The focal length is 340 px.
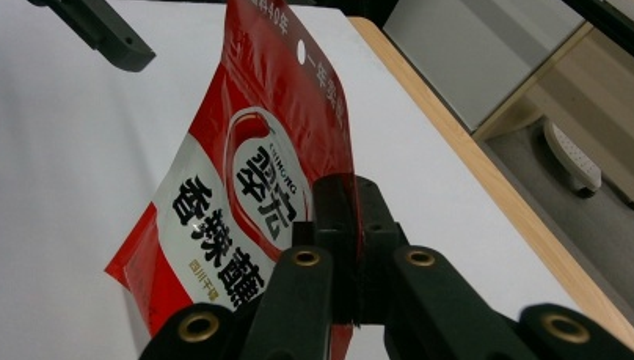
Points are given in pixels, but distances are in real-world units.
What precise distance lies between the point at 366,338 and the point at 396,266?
238mm

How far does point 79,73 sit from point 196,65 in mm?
118

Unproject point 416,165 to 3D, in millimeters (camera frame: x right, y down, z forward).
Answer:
(122, -17, 422)

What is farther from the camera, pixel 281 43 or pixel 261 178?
pixel 261 178

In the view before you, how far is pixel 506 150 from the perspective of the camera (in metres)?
1.635

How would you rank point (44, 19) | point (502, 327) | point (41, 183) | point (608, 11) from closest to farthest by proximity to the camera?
point (502, 327), point (41, 183), point (44, 19), point (608, 11)

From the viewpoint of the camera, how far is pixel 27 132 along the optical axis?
0.281 meters

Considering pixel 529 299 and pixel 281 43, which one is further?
pixel 529 299

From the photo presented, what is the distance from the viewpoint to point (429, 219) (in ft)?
1.237

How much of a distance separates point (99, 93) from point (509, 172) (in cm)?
162.3

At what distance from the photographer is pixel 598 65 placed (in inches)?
44.07

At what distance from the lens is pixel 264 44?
14.8 cm

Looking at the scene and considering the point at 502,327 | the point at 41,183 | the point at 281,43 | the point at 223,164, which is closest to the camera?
the point at 502,327

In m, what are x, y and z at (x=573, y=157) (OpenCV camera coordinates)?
(1.168, -0.100, 1.559)

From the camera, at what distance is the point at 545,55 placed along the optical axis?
1216 mm

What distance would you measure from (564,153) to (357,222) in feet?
6.165

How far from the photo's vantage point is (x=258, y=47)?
15.2 cm

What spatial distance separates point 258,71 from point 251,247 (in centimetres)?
8.5

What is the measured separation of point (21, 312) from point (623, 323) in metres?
0.597

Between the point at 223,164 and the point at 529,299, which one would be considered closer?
the point at 223,164

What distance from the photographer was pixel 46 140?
0.926ft

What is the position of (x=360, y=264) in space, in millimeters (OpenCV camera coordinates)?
(10, 20, 80)

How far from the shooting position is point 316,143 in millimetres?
122
